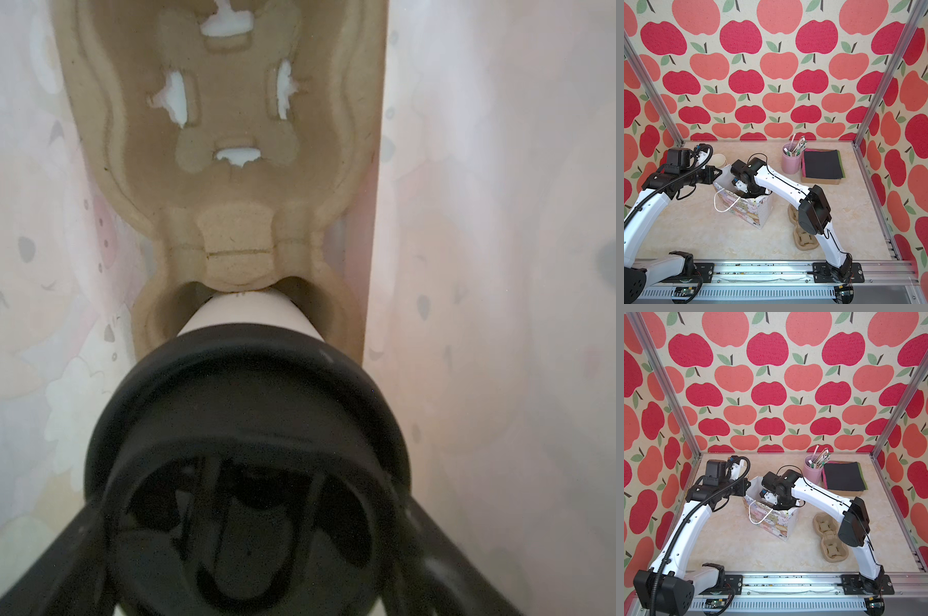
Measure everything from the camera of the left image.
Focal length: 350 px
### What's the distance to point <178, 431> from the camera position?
6.8 cm.

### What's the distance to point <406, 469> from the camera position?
9.4 cm.

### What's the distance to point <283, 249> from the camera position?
14.3 cm.

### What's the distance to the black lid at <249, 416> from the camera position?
7.0 cm.

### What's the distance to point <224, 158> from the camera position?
14.7 cm.

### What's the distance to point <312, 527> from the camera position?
7.7 cm.

